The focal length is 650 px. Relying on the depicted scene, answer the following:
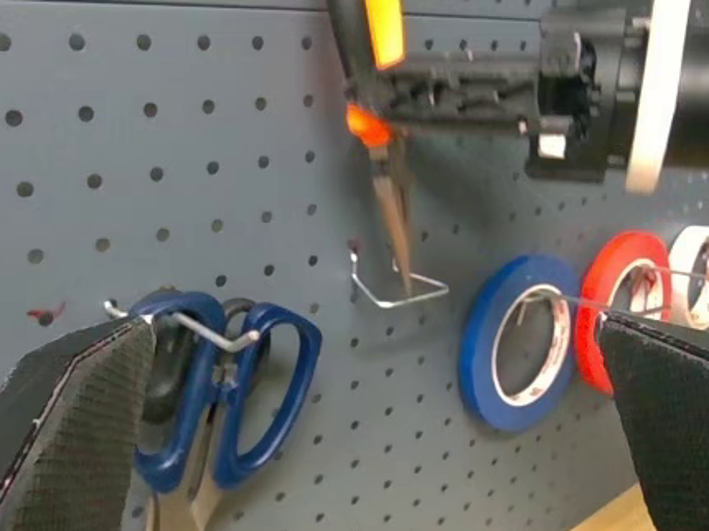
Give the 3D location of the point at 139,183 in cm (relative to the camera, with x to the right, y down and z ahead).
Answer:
(-8.2, -3.1, 24.5)

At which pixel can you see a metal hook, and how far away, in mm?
[396, 282], 338 mm

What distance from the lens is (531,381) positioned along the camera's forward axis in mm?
438

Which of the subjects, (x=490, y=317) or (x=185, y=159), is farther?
(x=490, y=317)

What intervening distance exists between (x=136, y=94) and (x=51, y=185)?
0.045m

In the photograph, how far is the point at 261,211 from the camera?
282mm

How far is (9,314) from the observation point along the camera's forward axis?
0.227 metres

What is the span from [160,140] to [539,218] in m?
0.247

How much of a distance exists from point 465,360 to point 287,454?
121 mm

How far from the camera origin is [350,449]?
1.154 feet

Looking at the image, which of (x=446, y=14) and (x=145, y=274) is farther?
(x=446, y=14)

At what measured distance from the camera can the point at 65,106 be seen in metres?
0.222

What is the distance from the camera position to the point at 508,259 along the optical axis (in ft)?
1.290

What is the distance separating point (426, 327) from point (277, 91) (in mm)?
158

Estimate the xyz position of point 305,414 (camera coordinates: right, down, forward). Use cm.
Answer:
(-2.5, 7.5, 32.5)

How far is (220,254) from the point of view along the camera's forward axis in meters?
0.274

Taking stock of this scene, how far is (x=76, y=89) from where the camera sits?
223 millimetres

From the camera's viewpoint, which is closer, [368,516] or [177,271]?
[177,271]
